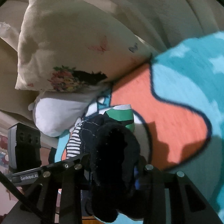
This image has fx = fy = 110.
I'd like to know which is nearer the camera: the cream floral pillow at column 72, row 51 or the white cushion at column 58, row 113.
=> cream floral pillow
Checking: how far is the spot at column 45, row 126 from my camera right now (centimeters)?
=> 40.3
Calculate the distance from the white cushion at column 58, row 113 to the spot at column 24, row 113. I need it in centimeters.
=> 28.4
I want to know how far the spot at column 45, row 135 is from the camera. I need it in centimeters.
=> 53.0
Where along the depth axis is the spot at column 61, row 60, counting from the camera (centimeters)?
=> 17.9
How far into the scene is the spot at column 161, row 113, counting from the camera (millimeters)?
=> 172
